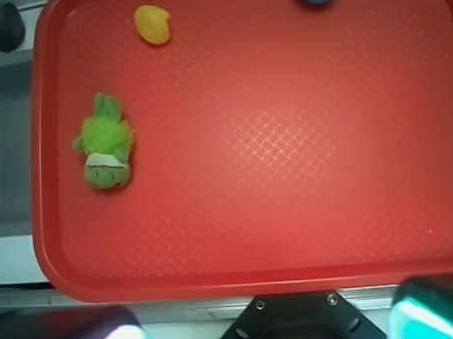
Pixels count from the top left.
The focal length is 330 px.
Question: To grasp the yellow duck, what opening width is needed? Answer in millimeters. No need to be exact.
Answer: Around 30mm

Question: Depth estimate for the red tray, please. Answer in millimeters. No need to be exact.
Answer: Around 288mm

